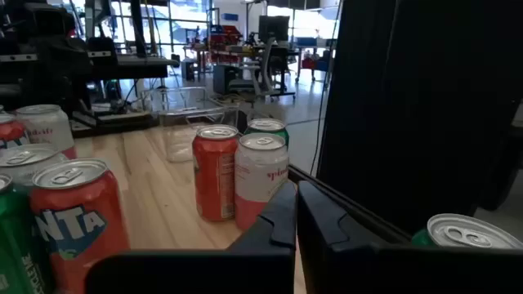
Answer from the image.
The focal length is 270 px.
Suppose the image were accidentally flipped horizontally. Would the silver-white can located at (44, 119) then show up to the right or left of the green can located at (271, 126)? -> Right
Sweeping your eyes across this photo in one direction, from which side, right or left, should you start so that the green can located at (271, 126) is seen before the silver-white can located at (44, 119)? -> Right
